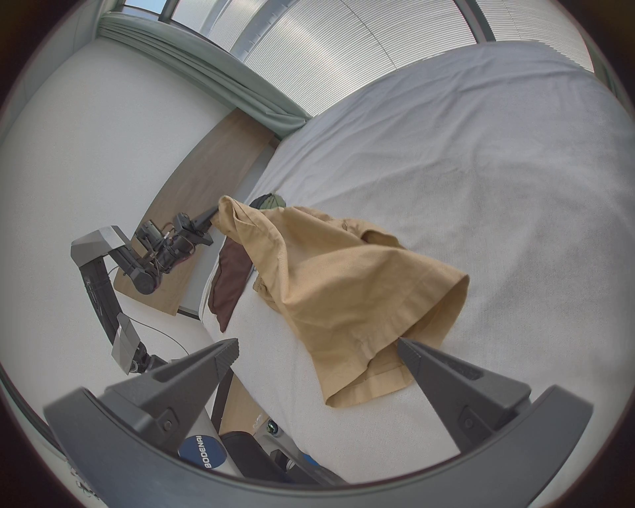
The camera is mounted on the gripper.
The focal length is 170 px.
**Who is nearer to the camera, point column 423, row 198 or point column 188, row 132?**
point column 423, row 198

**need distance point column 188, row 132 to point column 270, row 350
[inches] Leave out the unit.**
54.1

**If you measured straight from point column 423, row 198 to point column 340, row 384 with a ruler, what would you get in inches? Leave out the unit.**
10.8

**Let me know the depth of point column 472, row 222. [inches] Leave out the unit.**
6.3

